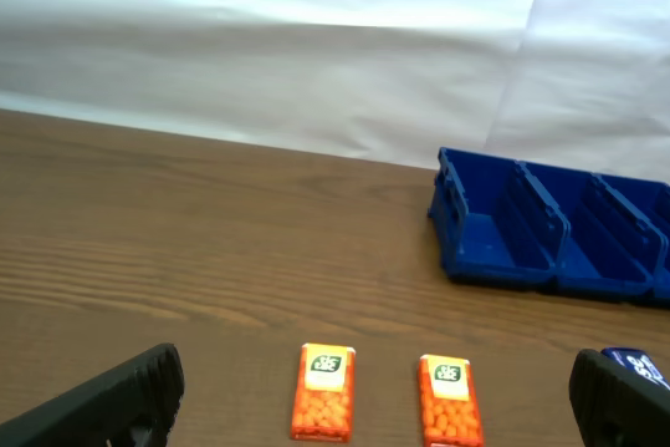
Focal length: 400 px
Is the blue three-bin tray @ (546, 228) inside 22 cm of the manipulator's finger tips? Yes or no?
No
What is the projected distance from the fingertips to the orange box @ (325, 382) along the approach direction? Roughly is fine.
12 cm
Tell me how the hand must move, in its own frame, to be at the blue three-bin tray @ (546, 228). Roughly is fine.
16 cm right, then 11 cm down, then 29 cm forward
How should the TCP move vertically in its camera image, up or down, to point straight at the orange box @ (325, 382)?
Down
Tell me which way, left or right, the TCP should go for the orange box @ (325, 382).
Left
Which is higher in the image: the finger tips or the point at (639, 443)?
The finger tips
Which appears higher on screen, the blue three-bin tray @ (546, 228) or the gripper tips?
The blue three-bin tray @ (546, 228)
